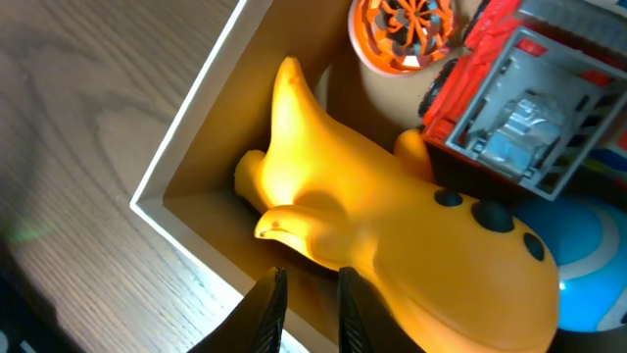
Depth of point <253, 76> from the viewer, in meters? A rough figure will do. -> 0.13 m
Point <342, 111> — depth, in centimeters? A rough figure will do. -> 19 cm
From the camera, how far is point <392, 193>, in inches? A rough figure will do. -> 5 in
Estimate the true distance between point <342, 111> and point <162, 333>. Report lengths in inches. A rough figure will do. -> 8 in
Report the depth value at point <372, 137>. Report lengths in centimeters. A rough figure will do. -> 19 cm
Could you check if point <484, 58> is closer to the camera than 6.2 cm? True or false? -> false
